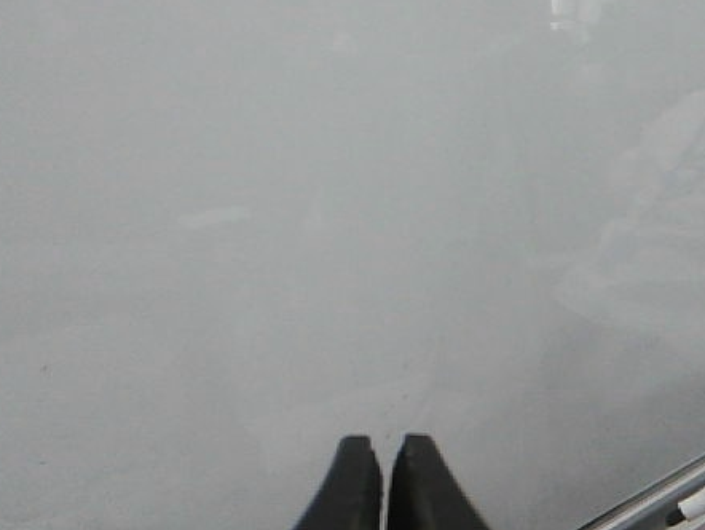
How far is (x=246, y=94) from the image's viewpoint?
0.981 feet

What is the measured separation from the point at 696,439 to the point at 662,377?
3.05 inches

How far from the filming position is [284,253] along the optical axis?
0.323m

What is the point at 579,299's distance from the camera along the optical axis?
43.8 centimetres

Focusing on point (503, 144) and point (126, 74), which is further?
point (503, 144)

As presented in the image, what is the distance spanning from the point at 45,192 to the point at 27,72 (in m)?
0.038

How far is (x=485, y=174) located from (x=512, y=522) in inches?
8.05

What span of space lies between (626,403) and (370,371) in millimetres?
208

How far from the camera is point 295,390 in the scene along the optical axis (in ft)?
1.116

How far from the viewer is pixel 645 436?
1.668 feet

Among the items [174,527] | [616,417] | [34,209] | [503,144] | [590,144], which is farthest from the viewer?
[616,417]

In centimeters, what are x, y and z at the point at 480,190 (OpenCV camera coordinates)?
(6.2, -3.6, 37.7)

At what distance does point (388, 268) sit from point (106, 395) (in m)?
0.131

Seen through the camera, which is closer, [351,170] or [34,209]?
[34,209]

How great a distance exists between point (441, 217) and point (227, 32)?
132 millimetres

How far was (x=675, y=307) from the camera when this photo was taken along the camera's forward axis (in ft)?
1.625

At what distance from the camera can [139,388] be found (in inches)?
11.81

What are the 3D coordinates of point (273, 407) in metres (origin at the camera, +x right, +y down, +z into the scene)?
(-0.033, 0.061, 0.336)

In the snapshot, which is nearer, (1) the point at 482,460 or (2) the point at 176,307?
(2) the point at 176,307

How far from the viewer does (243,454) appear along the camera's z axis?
1.090ft

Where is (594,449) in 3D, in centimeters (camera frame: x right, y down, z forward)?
(14.8, 11.3, 47.7)

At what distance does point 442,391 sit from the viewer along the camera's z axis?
1.282 feet

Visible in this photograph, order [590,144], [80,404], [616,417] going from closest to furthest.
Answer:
[80,404], [590,144], [616,417]
